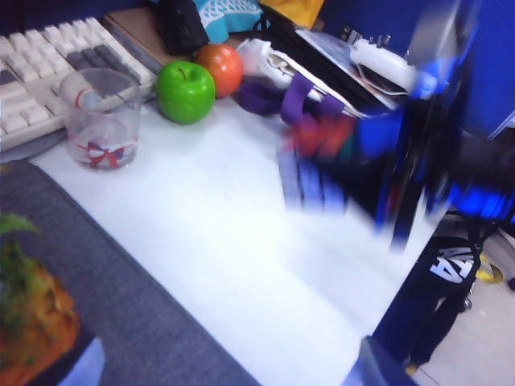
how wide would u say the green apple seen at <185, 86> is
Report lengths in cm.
About 7.6 centimeters.

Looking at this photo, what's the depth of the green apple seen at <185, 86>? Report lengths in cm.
About 47.1 centimeters.

